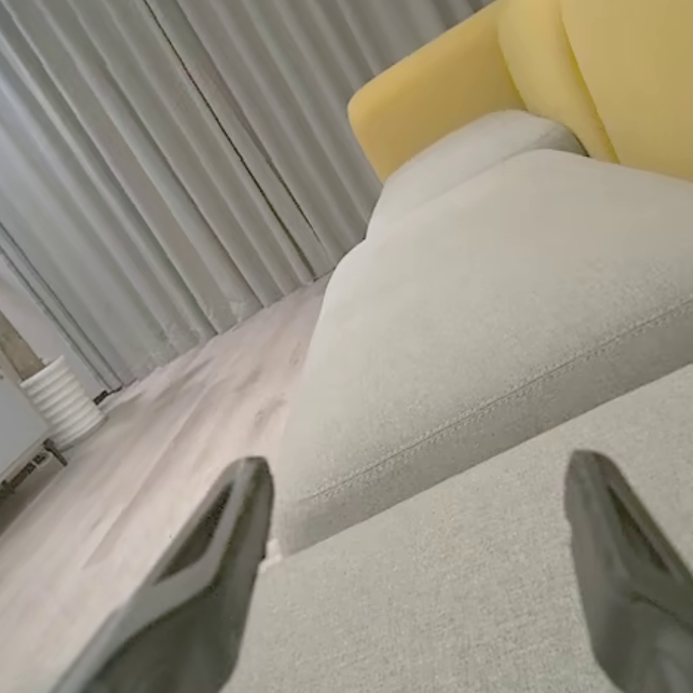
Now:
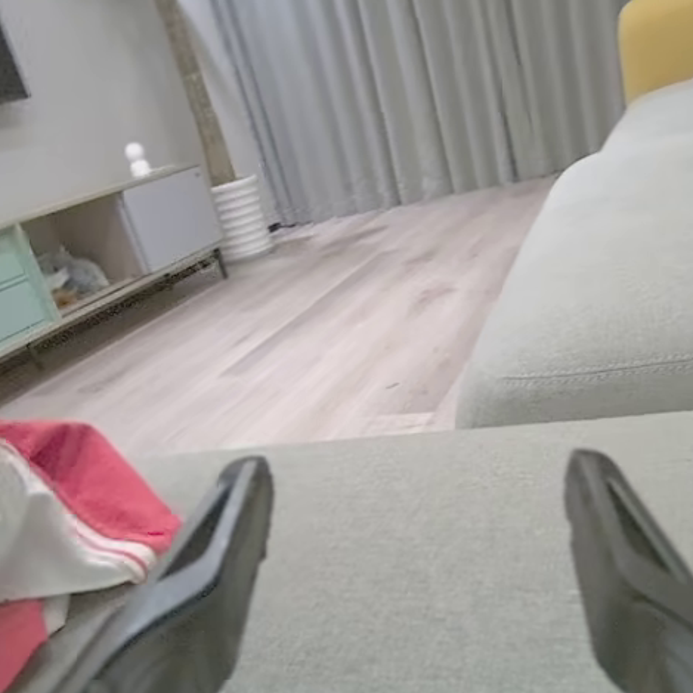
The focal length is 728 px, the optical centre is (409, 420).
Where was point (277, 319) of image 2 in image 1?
[125, 490]
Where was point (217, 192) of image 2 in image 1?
[29, 385]
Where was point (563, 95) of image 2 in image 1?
[329, 191]
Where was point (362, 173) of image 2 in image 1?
[170, 318]
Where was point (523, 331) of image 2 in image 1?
[306, 450]
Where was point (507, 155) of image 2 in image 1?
[299, 258]
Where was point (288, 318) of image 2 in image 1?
[136, 484]
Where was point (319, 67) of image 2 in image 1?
[93, 235]
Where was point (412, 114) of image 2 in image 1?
[198, 250]
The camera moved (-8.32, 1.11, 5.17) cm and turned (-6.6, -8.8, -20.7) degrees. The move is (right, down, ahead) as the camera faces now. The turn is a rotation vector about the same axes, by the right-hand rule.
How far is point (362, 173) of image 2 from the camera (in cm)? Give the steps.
Same point in image 1: (170, 318)
Lens distortion: small
With the camera's turn undone = (170, 318) rotated by (6.6, 8.8, 20.7) degrees = (347, 179)
Parallax in x = 347 - 362 = -15 px
Pixels from centre = 347 - 409 = -62 px
Depth = (focal length × move right - pixels from centre × move ahead) / parallax = (728 × (-8.32) - (-62) × 5.17) / (-15) = (-6056.96 - (-320.54)) / (-15) = -5736.42 / (-15) = 382.4 cm
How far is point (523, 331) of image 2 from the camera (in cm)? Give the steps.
Same point in image 1: (306, 450)
Lens distortion: small
With the camera's turn undone = (306, 450) rotated by (6.6, 8.8, 20.7) degrees = (427, 350)
Parallax in x = 427 - 523 = -96 px
Pixels from centre = 427 - 409 = 18 px
Depth = (focal length × move right - pixels from centre × move ahead) / parallax = (728 × (-8.32) - 18 × 5.17) / (-96) = (-6056.96 - 93.06) / (-96) = -6150.02 / (-96) = 64.1 cm
